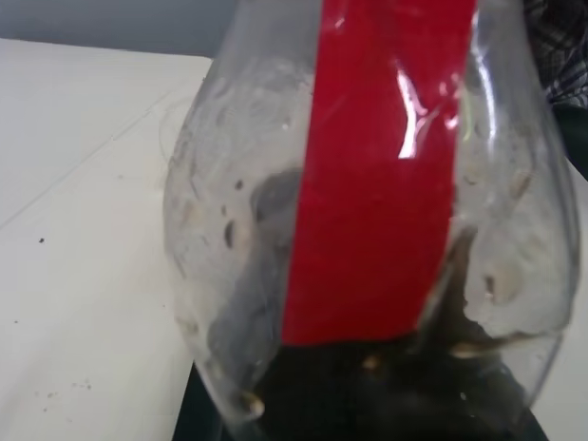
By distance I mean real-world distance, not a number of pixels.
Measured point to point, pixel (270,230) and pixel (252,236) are 0.8 cm apart.
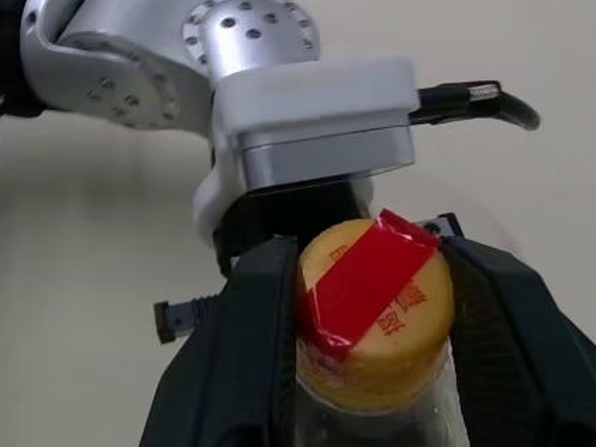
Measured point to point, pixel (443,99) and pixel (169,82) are 10.8 cm apart.
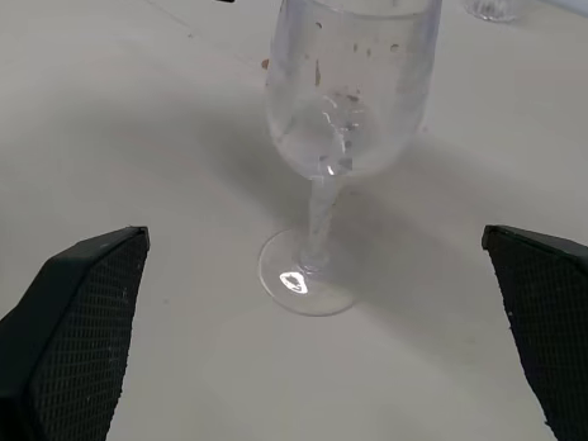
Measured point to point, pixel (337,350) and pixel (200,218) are 12.0 cm apart.
